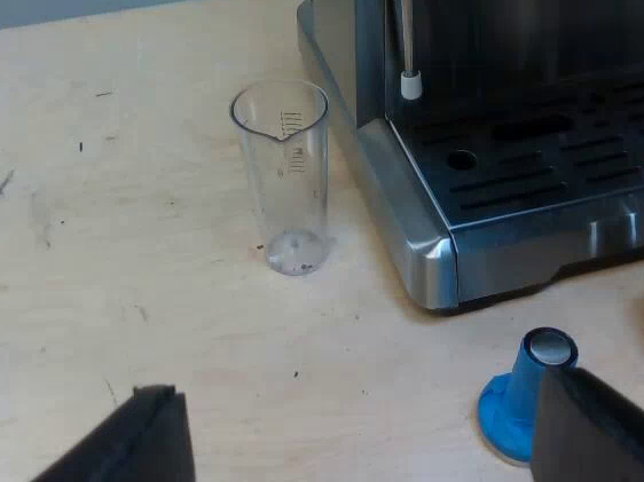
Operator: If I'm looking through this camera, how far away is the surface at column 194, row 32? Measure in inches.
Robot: 25.9 in.
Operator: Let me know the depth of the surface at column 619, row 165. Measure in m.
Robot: Its depth is about 0.416 m.
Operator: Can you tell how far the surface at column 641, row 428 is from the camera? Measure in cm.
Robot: Its depth is about 8.9 cm.
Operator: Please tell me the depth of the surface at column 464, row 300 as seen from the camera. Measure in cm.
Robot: The surface at column 464, row 300 sits about 39.5 cm away.
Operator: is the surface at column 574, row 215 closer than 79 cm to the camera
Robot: Yes
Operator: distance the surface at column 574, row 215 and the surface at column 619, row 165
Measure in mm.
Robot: That's roughly 53 mm.
